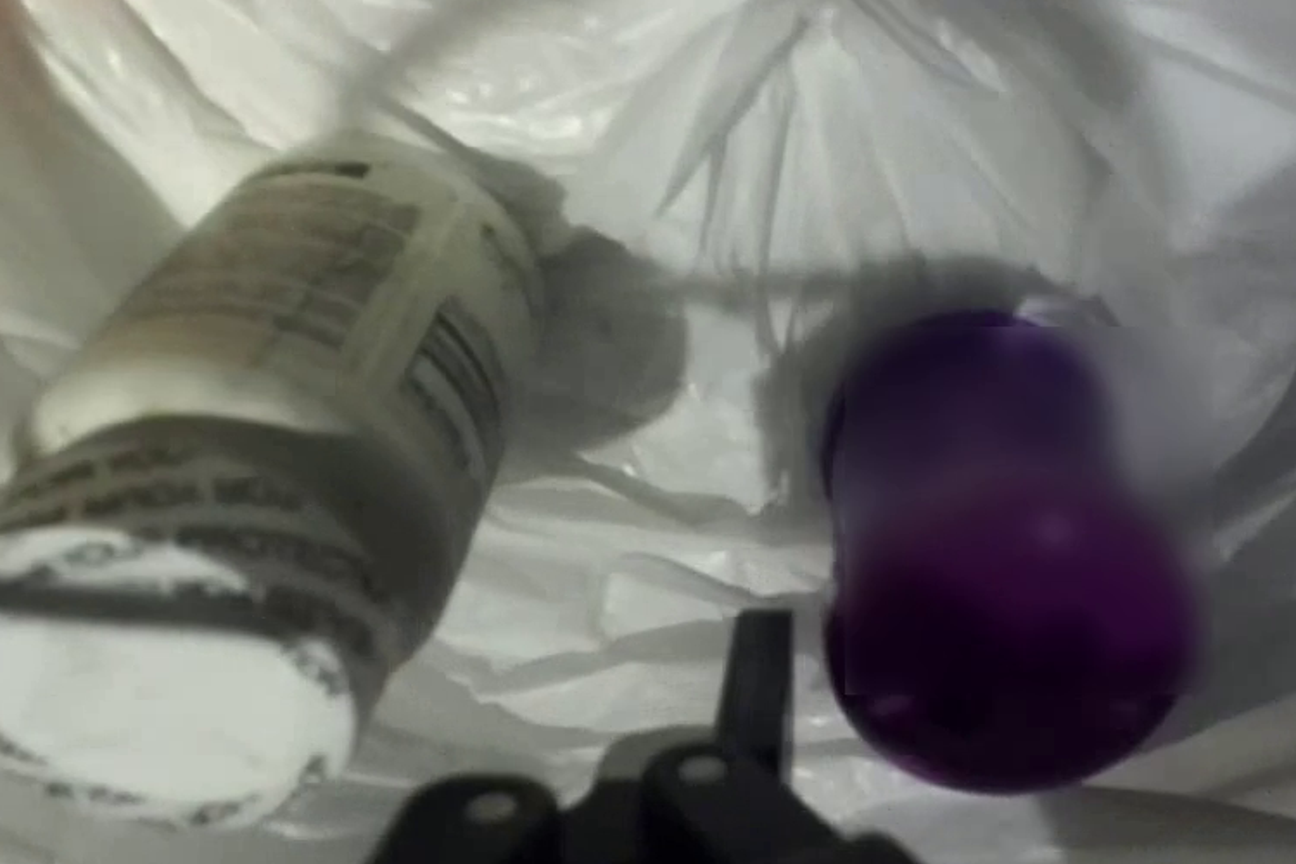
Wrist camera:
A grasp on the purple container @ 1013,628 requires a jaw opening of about 0.040 m.
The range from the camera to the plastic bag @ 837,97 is 0.159 m.
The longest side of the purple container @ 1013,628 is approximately 0.067 m.
